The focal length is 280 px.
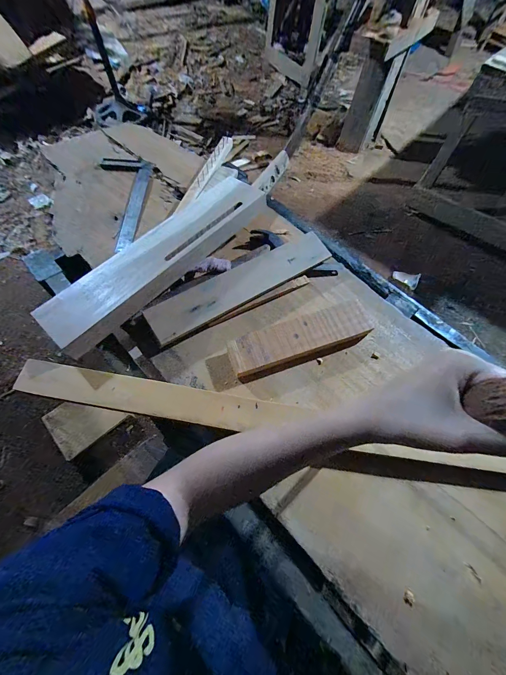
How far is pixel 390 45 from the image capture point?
143.9cm

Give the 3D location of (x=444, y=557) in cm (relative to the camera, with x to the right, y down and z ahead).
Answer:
(24.6, 28.2, 35.7)

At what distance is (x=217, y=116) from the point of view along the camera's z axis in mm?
2193

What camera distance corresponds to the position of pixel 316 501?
1.246ft

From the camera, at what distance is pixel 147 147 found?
715mm

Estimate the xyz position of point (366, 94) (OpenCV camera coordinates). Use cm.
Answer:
(69.6, -148.2, 170.2)

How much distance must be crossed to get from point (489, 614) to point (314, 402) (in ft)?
1.020

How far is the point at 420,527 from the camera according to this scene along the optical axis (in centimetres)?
37.1

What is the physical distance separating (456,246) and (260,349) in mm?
1710

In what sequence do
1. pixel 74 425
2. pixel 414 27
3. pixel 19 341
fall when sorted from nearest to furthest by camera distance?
pixel 74 425, pixel 19 341, pixel 414 27

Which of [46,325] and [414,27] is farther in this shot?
[414,27]

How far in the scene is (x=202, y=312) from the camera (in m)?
0.475

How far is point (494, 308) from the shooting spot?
1.493 metres

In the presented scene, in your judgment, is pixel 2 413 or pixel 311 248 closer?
pixel 311 248

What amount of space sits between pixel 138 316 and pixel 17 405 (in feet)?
3.327

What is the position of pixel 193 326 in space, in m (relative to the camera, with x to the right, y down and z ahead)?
(-0.100, -0.018, 0.470)

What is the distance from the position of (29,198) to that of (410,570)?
233.9 centimetres

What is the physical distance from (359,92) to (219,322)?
2.054 m

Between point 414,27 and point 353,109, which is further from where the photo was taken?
point 353,109

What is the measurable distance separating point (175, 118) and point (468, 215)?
215.4 cm

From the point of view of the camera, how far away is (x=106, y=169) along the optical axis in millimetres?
683

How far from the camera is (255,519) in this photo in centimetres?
37.1

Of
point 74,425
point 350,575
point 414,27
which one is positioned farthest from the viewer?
point 414,27
